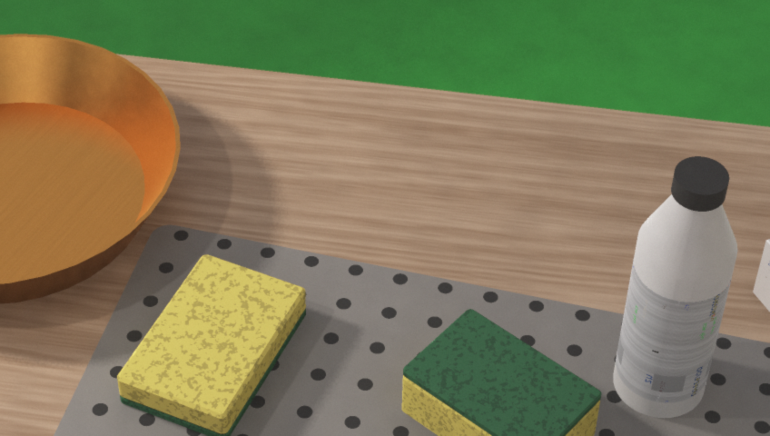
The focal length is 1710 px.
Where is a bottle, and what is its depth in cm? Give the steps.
Pixel: (676, 294)
Edge pixels: (630, 277), (726, 296)
Apparent size = √((726 − 630)² + (296 − 277)²) = 98 px
Physical size ≈ 5.5 cm
Distance = focal length × physical size / apparent size = 1710 × 5.5 / 98 = 96.0 cm
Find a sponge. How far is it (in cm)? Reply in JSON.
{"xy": [494, 386], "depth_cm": 100.4}
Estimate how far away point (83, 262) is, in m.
1.067
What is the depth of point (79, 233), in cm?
113.5
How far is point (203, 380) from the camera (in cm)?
102.4
